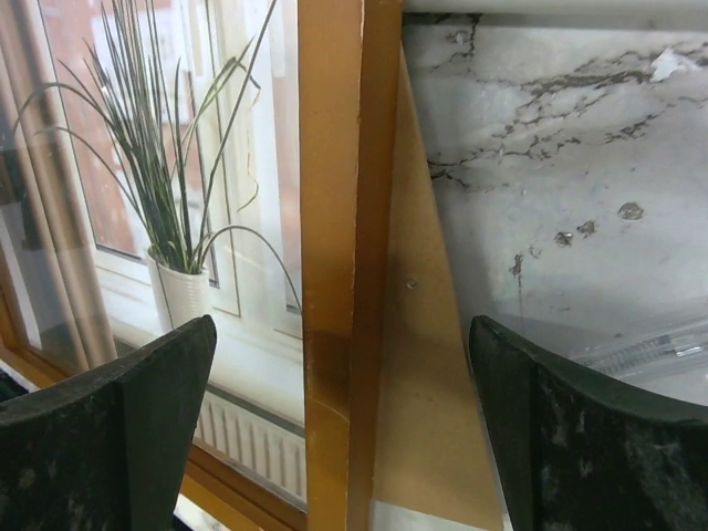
- Point (448,387) from point (128,485), distance in m?
- Looks like 0.101 meters.
- Point (128,485) vs point (60,345): is the first one farther from the camera? (yes/no)
- No.
- Say which is more distant from the camera: point (448,387) or point (596,465).
- Point (448,387), it's more distant.
- Along the viewing direction, how far away is point (68,485) in m?
- 0.075 meters from the camera.
- Measure the straight-line distance from point (596,465) to point (60,345). Measure in m.
- Roughly 0.351 meters in a straight line.
- distance point (68,485) and point (360,502)
Measure in m.
- It's about 0.128 meters.
- From the camera's point of view, which is nearer: point (360,502) or point (331,34)?
- Should be point (331,34).
